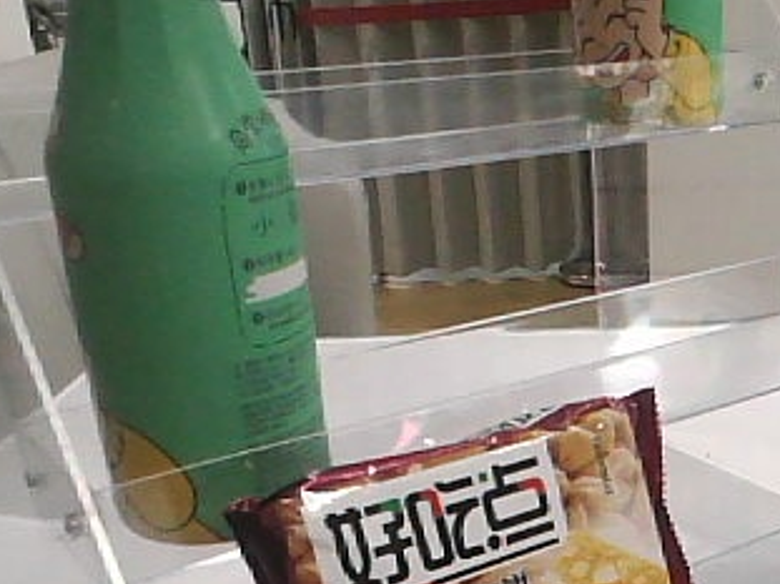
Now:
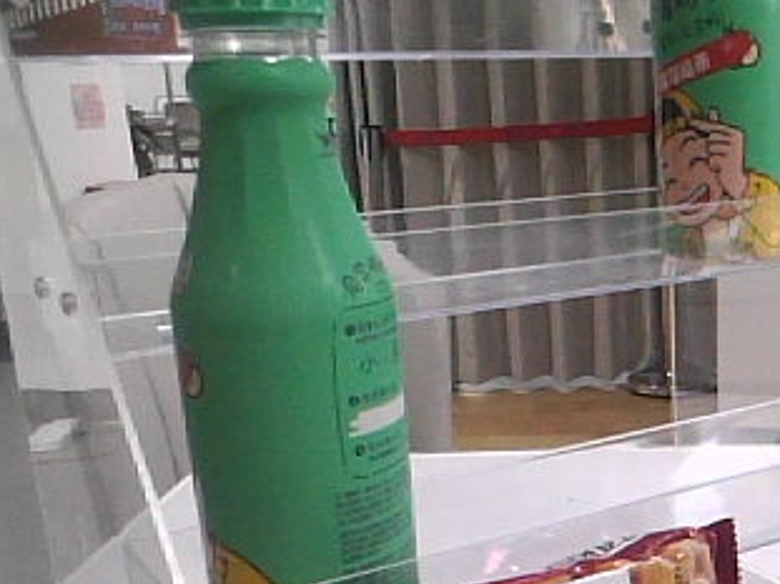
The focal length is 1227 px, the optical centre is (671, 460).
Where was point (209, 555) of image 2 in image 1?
[103, 430]
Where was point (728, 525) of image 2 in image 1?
[649, 394]
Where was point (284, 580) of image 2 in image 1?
[183, 454]
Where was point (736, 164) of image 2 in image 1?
[654, 20]
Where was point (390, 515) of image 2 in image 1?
[294, 386]
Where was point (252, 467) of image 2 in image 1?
[143, 336]
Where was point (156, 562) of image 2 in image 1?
[51, 445]
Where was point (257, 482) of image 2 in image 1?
[149, 352]
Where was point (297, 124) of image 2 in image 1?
out of view
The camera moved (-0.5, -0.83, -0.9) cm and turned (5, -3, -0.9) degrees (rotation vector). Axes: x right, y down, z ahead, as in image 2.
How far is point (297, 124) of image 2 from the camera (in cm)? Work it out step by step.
In image 1: out of view, so can't triangulate
Estimated depth ≈ 35.1 cm
